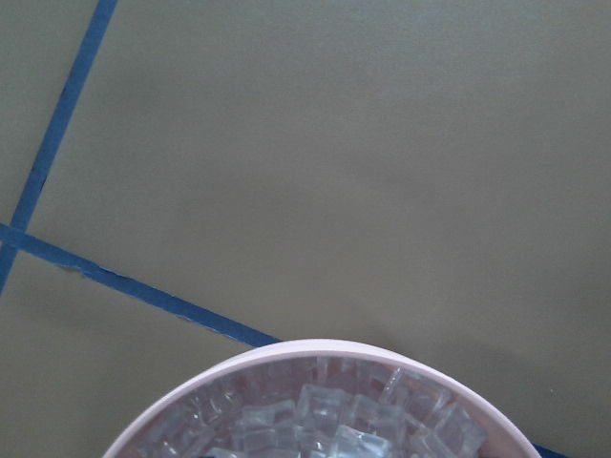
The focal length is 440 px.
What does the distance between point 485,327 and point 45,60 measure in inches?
11.94

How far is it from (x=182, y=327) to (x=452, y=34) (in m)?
0.234

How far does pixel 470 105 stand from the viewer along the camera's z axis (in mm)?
259

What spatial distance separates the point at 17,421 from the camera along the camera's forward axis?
10.38 inches

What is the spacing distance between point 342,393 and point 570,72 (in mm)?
224

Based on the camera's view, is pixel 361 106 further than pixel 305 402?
Yes

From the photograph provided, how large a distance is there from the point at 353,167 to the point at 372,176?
13mm

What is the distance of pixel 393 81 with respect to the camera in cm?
25.8

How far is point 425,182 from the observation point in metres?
0.260

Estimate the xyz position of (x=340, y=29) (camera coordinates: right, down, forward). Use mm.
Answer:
(20, -116, 257)

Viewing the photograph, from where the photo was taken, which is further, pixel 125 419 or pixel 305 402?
pixel 125 419

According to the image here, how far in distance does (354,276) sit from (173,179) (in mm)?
121

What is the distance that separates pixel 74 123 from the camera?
0.848ft

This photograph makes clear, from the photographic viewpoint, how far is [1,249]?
0.261 metres

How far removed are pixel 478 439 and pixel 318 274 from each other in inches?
4.58

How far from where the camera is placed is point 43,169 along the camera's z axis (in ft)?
0.851

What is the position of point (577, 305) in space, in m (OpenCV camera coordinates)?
(0.161, 0.047, 0.262)

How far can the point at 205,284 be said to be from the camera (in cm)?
26.1

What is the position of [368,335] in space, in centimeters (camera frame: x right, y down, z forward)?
(3.7, 6.4, 26.2)

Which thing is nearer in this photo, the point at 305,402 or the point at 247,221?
the point at 305,402

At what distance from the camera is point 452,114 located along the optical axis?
25.9cm
